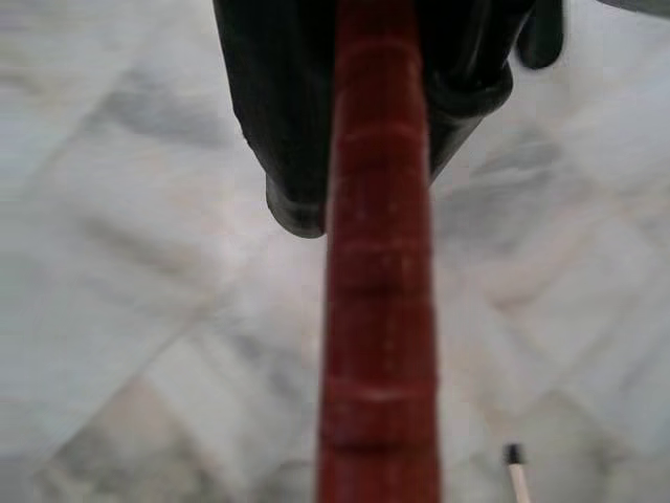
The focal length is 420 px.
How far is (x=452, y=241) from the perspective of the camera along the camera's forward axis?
64.2cm

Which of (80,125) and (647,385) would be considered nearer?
(80,125)

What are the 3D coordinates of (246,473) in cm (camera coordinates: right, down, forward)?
(-16.5, 39.5, 76.1)

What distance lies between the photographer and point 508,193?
630 mm

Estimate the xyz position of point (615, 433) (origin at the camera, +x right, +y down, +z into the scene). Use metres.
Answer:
(0.533, 0.335, 0.792)

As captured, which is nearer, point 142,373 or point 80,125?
point 80,125

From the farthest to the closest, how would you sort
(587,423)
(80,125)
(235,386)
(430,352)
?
(587,423) > (235,386) > (80,125) > (430,352)

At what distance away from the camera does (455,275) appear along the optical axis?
0.659 meters

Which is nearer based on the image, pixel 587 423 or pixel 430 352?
pixel 430 352

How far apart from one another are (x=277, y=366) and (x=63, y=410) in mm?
409

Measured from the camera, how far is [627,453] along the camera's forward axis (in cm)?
80.4

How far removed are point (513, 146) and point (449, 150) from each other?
23.77 inches

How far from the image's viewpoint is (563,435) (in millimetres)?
783

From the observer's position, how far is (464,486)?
785mm

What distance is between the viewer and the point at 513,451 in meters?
0.774

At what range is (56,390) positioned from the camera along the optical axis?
0.733m

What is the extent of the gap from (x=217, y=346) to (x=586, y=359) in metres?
0.652

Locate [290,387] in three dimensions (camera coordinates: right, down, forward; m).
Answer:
(-0.077, 0.216, 0.699)

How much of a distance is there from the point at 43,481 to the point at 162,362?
368 millimetres

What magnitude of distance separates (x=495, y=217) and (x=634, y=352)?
40.2 centimetres

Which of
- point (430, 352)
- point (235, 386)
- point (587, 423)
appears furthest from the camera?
point (587, 423)

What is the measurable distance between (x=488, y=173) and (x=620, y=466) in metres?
0.656

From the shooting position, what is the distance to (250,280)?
0.638 m
